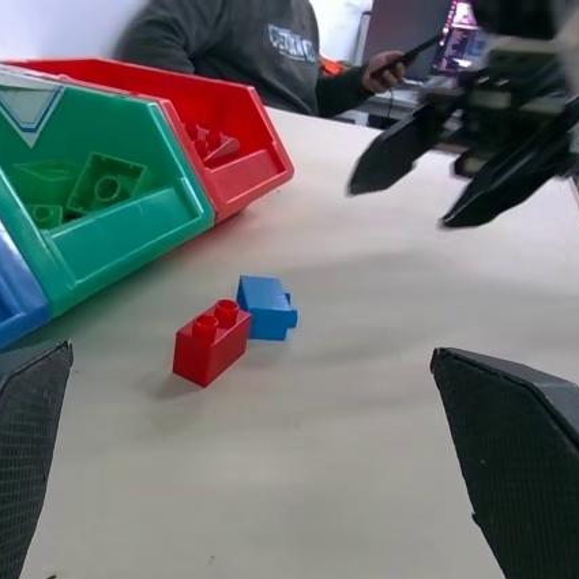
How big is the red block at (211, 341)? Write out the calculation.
True size ≈ 4.0 cm
Opposite edges: (175, 373), (247, 312)
Size in the image = √((247 − 175)² + (373 − 312)²) = 94 px
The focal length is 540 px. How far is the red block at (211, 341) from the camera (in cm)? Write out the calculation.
Depth = focal length × true size ÷ size in the image = 540 × 4.0 ÷ 94 = 23.0 cm
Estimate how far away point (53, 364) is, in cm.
9.2
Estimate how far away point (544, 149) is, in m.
0.259
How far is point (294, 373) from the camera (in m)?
0.231
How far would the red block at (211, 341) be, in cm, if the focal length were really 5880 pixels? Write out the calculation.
Depth = focal length × true size ÷ size in the image = 5880 × 4.0 ÷ 94 = 250.2 cm
